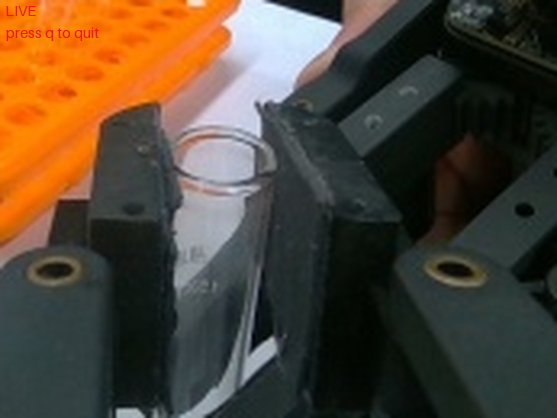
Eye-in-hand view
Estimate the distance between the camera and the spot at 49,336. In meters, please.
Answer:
0.061 metres.
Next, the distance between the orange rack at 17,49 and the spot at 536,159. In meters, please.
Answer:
0.243 metres.
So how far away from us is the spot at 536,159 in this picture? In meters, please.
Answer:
0.143 metres.
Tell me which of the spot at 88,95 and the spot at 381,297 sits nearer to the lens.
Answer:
The spot at 381,297.
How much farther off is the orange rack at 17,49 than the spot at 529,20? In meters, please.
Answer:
0.166 metres.
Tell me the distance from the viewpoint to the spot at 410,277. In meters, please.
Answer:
0.075 metres.
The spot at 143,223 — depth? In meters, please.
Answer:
0.077 metres.
